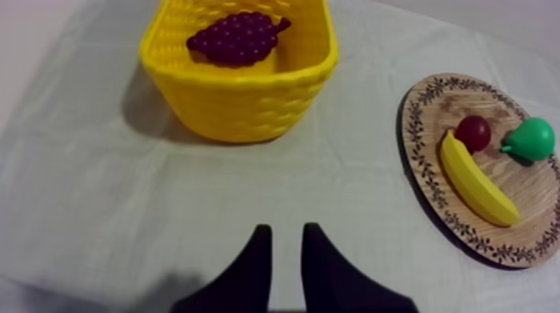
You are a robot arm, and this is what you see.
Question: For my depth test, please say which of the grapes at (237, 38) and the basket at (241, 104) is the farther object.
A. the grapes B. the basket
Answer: A

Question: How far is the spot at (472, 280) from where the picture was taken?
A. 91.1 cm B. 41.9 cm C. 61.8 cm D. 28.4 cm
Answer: D

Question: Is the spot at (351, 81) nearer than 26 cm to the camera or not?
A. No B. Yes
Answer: A

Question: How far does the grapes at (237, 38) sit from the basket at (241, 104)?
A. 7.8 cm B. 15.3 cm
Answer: B

